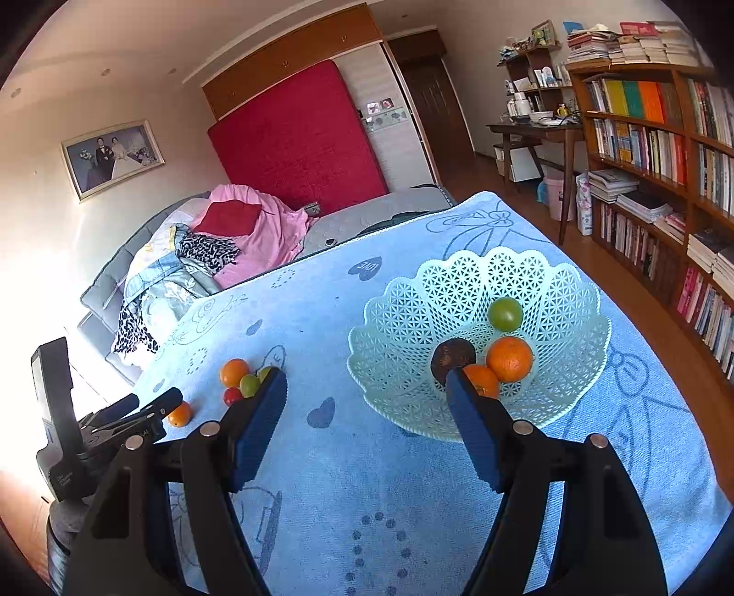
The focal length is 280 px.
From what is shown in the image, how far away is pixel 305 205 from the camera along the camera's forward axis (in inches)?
122.55

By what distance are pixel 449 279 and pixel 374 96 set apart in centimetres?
337.5

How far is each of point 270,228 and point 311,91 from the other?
185.7 cm

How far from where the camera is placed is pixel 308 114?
2564 millimetres

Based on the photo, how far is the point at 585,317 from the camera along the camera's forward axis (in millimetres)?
177

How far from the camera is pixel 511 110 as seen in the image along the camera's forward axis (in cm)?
161.8

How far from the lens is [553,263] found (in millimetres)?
303

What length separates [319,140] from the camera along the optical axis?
2.715m

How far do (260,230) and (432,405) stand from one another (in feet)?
5.879

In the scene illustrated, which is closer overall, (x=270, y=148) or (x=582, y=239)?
(x=582, y=239)

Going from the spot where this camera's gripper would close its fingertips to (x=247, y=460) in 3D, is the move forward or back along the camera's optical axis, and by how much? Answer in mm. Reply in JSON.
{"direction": "back", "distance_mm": 57}

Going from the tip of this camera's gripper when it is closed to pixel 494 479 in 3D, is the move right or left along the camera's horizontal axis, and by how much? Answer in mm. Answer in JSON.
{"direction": "right", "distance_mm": 37}

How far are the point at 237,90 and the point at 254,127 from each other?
78.0 centimetres

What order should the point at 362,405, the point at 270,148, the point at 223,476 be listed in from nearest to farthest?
the point at 223,476 < the point at 362,405 < the point at 270,148

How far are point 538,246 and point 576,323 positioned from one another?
0.192m

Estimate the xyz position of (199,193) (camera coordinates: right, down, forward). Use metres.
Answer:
(-1.647, -1.075, 2.340)

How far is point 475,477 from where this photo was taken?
0.157 meters

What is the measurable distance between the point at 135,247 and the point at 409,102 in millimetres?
3197

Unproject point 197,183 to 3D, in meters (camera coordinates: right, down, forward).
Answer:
(-1.830, -1.292, 2.528)

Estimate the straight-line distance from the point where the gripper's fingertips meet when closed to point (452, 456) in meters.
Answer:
0.115

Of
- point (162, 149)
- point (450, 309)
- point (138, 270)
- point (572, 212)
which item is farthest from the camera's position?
point (162, 149)

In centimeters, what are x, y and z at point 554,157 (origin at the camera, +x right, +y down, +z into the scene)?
(170.9, -128.6, 186.1)

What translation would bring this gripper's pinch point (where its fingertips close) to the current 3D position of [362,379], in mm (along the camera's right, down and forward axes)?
(-2, 23, 81)

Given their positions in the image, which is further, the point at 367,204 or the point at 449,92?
the point at 449,92

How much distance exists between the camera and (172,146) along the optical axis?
216.9 centimetres

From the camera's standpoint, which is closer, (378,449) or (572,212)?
(378,449)

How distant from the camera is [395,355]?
25.9 cm
